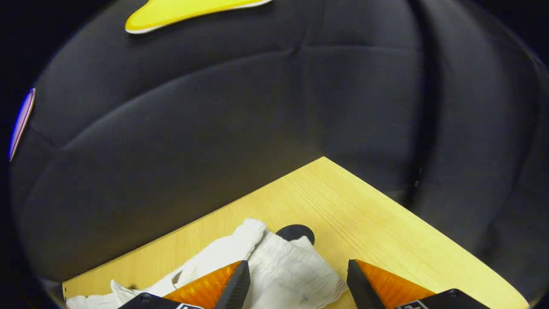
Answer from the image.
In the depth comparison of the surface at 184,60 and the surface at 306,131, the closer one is the surface at 184,60.
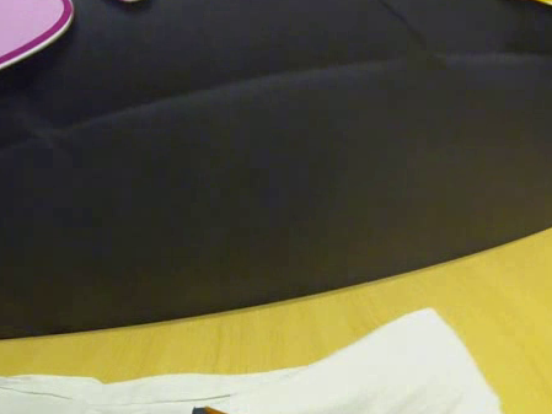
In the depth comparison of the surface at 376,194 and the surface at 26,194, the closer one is the surface at 26,194.
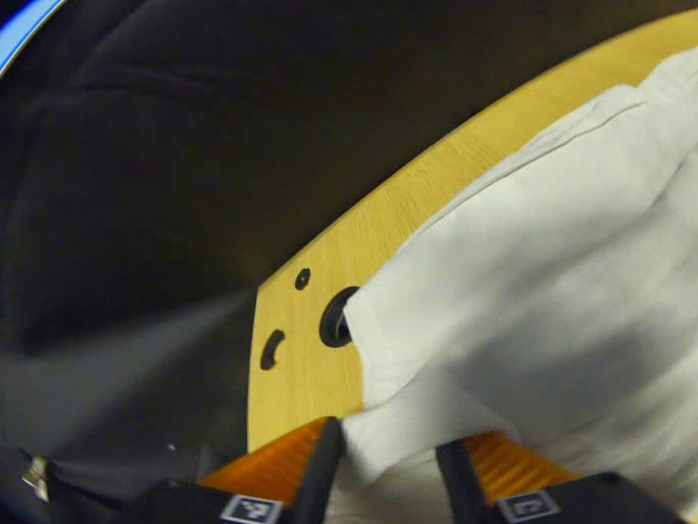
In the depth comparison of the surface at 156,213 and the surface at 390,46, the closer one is the surface at 390,46.
